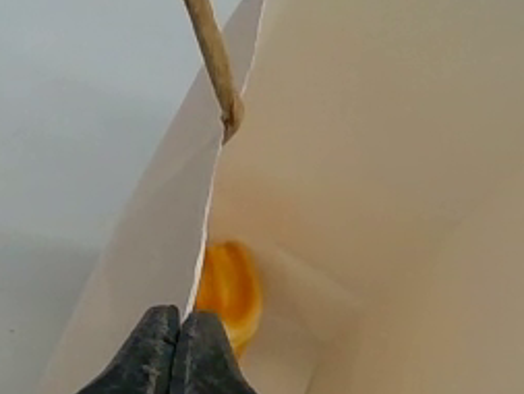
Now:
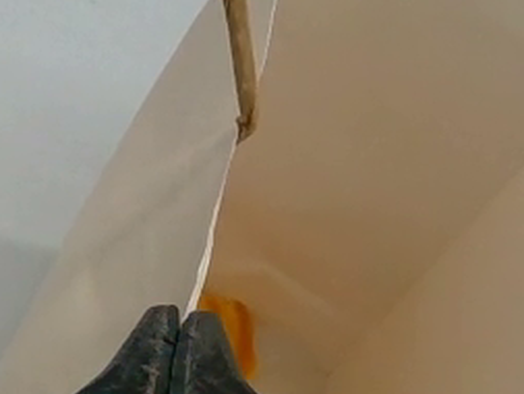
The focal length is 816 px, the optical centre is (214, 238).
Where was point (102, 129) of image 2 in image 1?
[144, 111]
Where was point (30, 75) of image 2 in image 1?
[76, 55]
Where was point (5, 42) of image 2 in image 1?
[53, 22]
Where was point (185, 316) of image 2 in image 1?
on the gripper
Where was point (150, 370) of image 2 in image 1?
on the gripper
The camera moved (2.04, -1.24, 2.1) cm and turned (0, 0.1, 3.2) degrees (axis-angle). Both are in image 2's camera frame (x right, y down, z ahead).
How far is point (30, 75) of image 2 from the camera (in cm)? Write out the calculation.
Same point in image 1: (76, 55)
Lens distortion: small
Without the rotation = (76, 55) rotated by (0, -0.1, -3.2) degrees = (65, 63)
Shift in x = 65 - 30 = 35 px
Pixels from centre = 65 - 214 = -149 px
Depth = (focal length · move right - pixels from centre · move ahead) / shift = (816 · 2.04 - (-149) · 2.1) / 35 = (1664.64 - (-312.9)) / 35 = 1977.54 / 35 = 56.5 cm
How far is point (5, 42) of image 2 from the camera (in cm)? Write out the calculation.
Same point in image 1: (53, 22)
Lens distortion: small
Without the rotation = (53, 22) rotated by (0, -0.1, -3.2) degrees = (40, 31)
Shift in x = 40 - 5 = 35 px
Pixels from centre = 40 - 214 = -174 px
Depth = (focal length · move right - pixels from centre · move ahead) / shift = (816 · 2.04 - (-174) · 2.1) / 35 = (1664.64 - (-365.4)) / 35 = 2030.04 / 35 = 58.0 cm
